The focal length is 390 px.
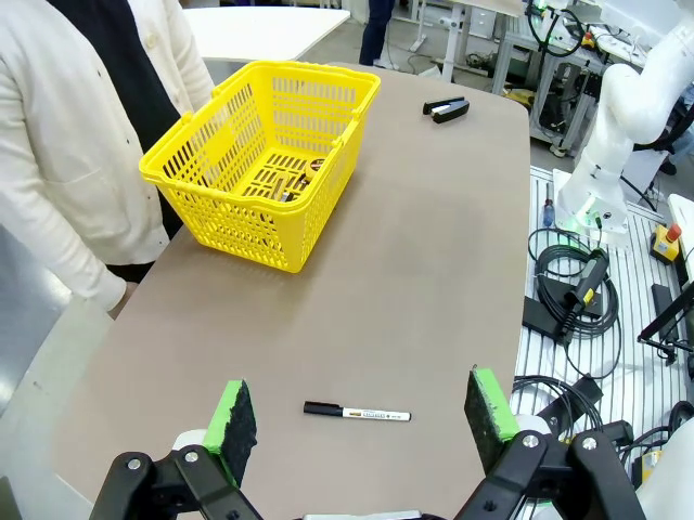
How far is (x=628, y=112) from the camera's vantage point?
0.59 m

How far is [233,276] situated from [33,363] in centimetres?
153.3

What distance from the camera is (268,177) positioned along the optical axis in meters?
0.73

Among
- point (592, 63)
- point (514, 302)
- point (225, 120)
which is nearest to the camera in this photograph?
point (514, 302)

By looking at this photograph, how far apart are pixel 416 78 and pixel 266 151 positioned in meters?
0.52

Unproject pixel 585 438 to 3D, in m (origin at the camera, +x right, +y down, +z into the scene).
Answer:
(0.066, 0.048, 0.087)

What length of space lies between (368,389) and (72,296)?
172.5cm

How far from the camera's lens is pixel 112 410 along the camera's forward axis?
1.524 ft

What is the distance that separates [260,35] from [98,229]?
1.05 m

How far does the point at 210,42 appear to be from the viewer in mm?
1240

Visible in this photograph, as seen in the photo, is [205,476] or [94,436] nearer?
[205,476]

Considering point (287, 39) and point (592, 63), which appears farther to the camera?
point (592, 63)

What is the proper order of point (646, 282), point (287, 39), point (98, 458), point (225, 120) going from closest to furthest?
point (98, 458)
point (225, 120)
point (646, 282)
point (287, 39)

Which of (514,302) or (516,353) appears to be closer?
(516,353)

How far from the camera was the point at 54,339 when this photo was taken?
143.5cm

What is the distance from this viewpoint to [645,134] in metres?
0.59

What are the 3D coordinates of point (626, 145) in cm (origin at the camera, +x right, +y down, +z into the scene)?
(62.9, -26.6, 69.2)

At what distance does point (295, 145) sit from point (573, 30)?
2.20m

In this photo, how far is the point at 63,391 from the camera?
129.1 cm

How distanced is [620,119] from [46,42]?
99.6cm

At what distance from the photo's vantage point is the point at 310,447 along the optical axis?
0.45m

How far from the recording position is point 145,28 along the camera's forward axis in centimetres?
48.7

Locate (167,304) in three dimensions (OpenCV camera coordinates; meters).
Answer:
(-0.278, 0.063, 0.568)
